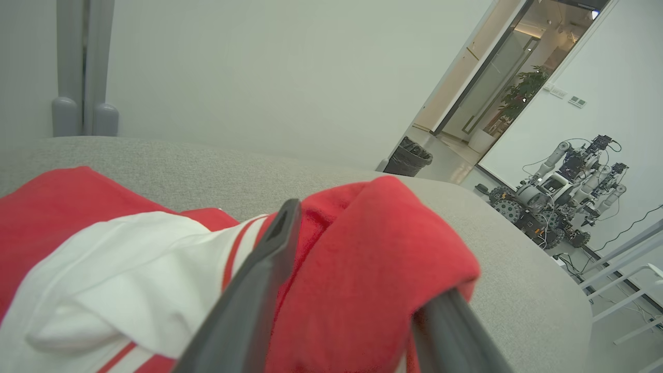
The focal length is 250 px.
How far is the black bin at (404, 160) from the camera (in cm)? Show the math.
Actual span ~ 14.5 cm
Edge pixels: (394, 153), (419, 170)
Apparent span = sqrt((419 - 394)**2 + (170 - 153)**2) = 30 px
Distance from the camera = focal length * actual span / apparent span = 250 * 14.5 / 30 = 120.8 cm
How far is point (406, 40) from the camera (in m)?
0.77
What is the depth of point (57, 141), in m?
0.26
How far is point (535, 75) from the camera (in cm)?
350.6
